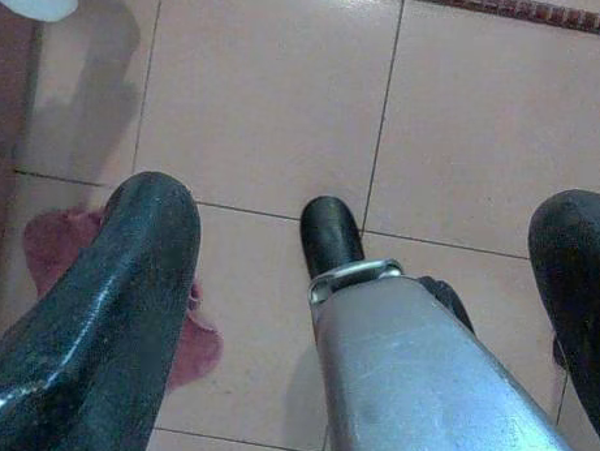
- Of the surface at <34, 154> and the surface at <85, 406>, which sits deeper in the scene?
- the surface at <34, 154>
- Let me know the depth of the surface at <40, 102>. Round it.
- The camera is 65 centimeters from the surface at <40, 102>.
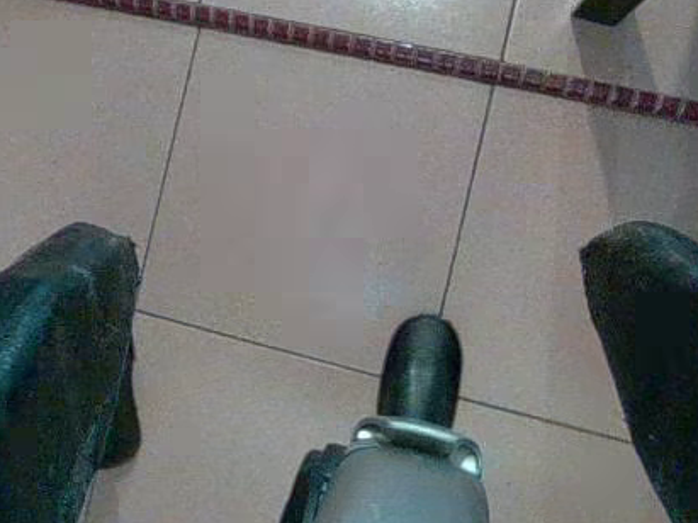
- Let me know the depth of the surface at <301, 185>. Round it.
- The camera is 67 centimeters from the surface at <301, 185>.
